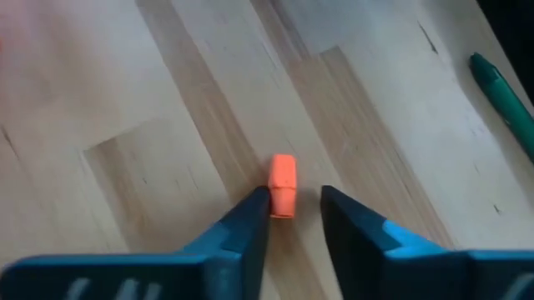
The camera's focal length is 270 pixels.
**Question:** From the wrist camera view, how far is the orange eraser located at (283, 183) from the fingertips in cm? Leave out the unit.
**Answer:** 1.2

